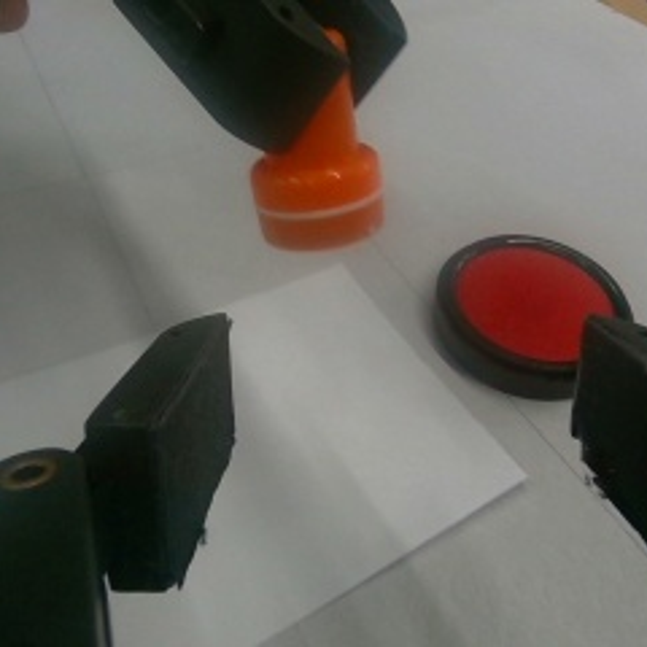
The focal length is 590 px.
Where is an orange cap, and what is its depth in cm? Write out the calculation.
Pixel: (316, 181)
Endpoints: (254, 189), (369, 150)
Size in pixels = √((369 − 254)² + (189 − 150)²) = 121 px
Real size ≈ 2.2 cm
Distance from the camera = focal length × real size / size in pixels = 590 × 2.2 / 121 = 10.7 cm
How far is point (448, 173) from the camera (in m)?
0.272
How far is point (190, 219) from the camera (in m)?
0.240
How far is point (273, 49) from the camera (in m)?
0.091
